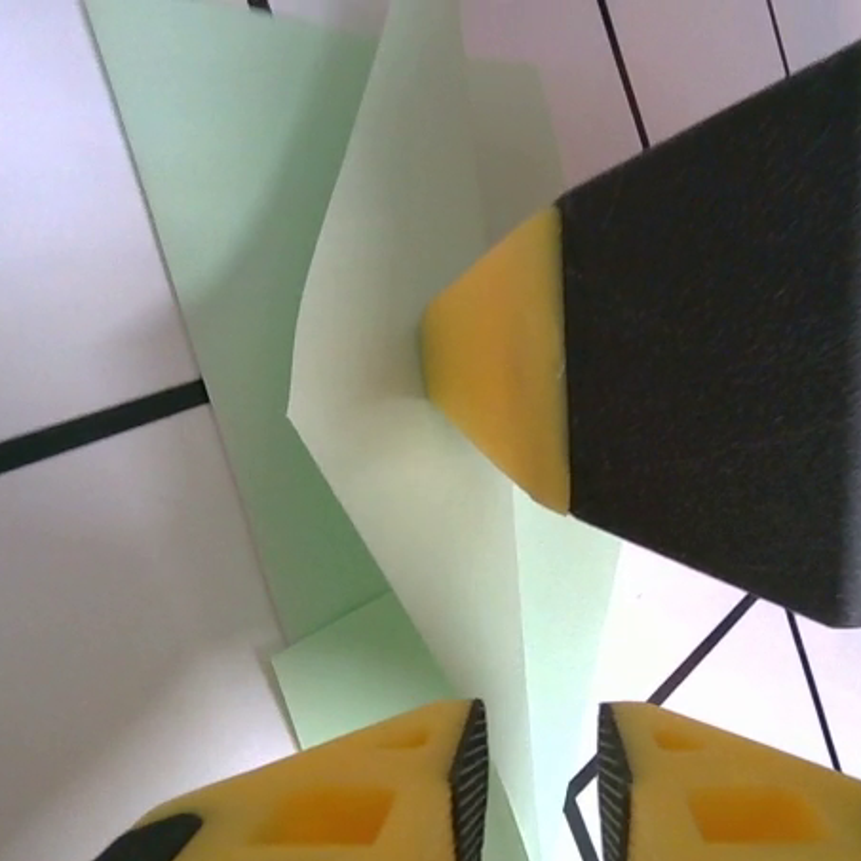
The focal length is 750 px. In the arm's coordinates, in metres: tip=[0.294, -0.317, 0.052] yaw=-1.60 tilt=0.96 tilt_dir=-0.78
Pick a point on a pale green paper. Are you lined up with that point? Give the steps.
Pale green paper: pixel (238, 99)
Going straight down, the gripper lands at: (357, 700)
Error right in the picture ~ -0.028 m
Error up in the picture ~ 0.096 m
Picture right, in the arm's axes = (cos(yaw), sin(yaw)) = (cos(-1.60), sin(-1.60)) = (-0.029, -1.000)
Picture up, in the arm's axes = (-sin(yaw), cos(yaw)) = (1.000, -0.029)
Move = error right * picture right + error up * picture up = -0.028 * (-0.029, -1.000) + 0.096 * (1.000, -0.029) = (0.097, 0.025) m
Target = tip + move = (0.294, -0.317) + (0.097, 0.025) = (0.391, -0.292) m
Distance to move = sqrt(0.097**2 + 0.025**2) = 0.100 m
Lined up (within 0.02 m)? 0.100 >= 0.02, so no
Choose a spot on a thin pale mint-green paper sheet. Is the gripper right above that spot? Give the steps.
Thin pale mint-green paper sheet: pixel (504, 580)
Going straight down, the gripper lands at: (357, 700)
Error right in the picture ~ 0.031 m
Error up in the picture ~ 0.021 m
Picture right, in the arm's axes = (cos(yaw), sin(yaw)) = (cos(-1.60), sin(-1.60)) = (-0.029, -1.000)
Picture up, in the arm's axes = (-sin(yaw), cos(yaw)) = (1.000, -0.029)
Move = error right * picture right + error up * picture up = 0.031 * (-0.029, -1.000) + 0.021 * (1.000, -0.029) = (0.020, -0.032) m
Target = tip + move = (0.294, -0.317) + (0.020, -0.032) = (0.314, -0.349) m
Distance to move = sqrt(0.020**2 + (-0.032)**2) = 0.038 m
Lined up (within 0.02 m)? 0.038 >= 0.02, so no
